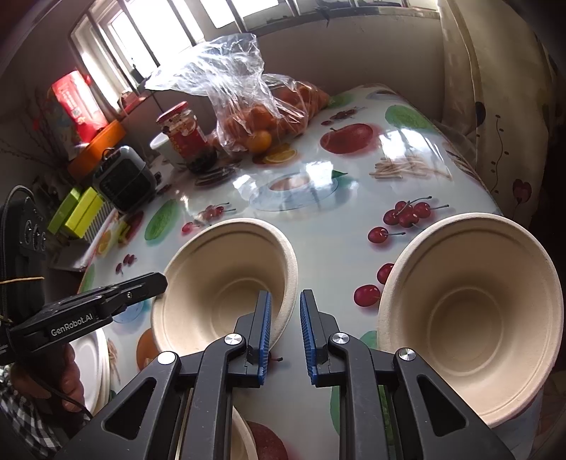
The real-world distance between pixel [464, 247] and pixel [198, 263] is approximately 22 cm.
The real-world distance between pixel [225, 315] and pixel [455, 200] is approximately 25 cm.
The real-world distance between pixel [252, 360] and pixel [244, 86] is approximately 40 cm.
